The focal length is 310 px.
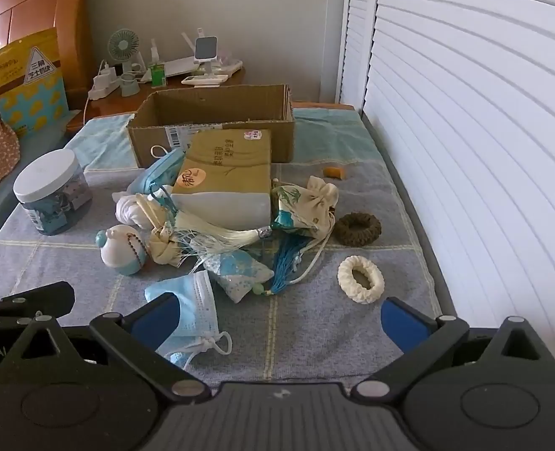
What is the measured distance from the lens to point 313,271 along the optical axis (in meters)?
0.290

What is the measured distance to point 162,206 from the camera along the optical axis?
283mm

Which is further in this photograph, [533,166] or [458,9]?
[458,9]

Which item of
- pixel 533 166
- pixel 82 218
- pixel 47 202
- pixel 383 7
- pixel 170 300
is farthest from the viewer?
pixel 383 7

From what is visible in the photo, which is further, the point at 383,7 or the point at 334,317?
the point at 383,7

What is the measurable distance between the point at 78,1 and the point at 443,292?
1181 millimetres

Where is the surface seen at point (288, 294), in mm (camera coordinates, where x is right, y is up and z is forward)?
(9, -60, 272)

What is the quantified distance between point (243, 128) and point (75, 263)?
258 mm

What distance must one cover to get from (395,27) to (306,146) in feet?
0.781

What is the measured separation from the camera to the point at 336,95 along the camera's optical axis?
1038 millimetres

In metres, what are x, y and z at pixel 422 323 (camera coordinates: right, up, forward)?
(0.049, -0.033, 0.095)

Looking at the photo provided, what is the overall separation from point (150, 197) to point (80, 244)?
106 mm

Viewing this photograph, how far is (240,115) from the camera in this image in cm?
49.7

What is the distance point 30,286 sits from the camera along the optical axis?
0.269m

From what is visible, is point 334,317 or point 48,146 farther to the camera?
point 48,146

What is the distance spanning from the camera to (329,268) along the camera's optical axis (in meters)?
0.289

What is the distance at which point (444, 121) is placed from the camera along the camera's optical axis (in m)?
0.284

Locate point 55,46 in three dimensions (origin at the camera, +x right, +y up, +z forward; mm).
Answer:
(-692, 557, 671)

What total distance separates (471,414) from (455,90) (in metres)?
0.306

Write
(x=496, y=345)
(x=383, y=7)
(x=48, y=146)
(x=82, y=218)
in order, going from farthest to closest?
(x=48, y=146), (x=383, y=7), (x=82, y=218), (x=496, y=345)

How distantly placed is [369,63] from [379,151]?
194 mm

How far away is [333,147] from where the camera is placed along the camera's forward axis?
44.7 centimetres

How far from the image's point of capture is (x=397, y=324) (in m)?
0.112
